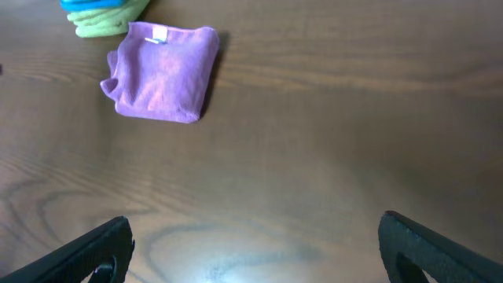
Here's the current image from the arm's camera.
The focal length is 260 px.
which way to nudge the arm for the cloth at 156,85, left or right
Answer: Should be left.
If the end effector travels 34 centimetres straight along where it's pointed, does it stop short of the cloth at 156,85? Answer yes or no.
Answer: No
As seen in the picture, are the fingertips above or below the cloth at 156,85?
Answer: In the picture, the fingertips are below the cloth at 156,85.
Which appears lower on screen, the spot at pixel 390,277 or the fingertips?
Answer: In the picture, the spot at pixel 390,277 appears lower than the fingertips.
